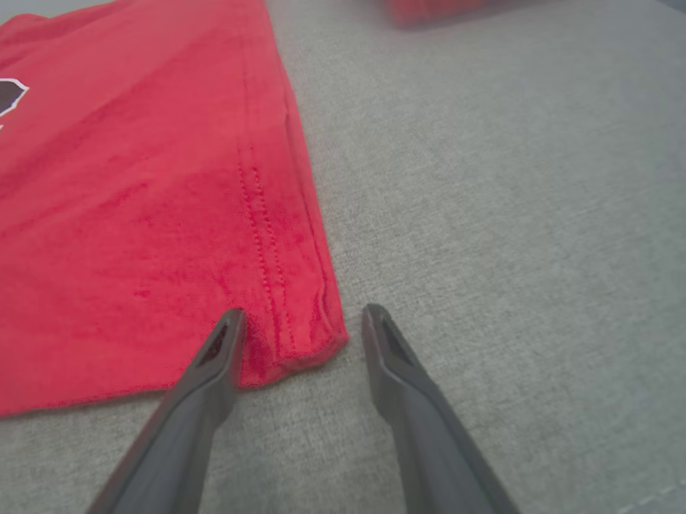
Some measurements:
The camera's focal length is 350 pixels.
**Question:** How far off is the spot at pixel [38, 69] from whoever took this picture? Report lengths in cm.
**Answer:** 19.2

**Question:** What's the camera depth reading for the spot at pixel [151, 273]? Report lengths in cm.
**Answer:** 11.0

**Question:** The spot at pixel [185, 293] and the spot at pixel [662, 115]: which is further from the camera?
**Answer:** spot at pixel [662, 115]

**Question:** Give an estimate of the distance between the spot at pixel [106, 365] and the spot at pixel [586, 412]. Report lengths in cm.
**Answer:** 12.9

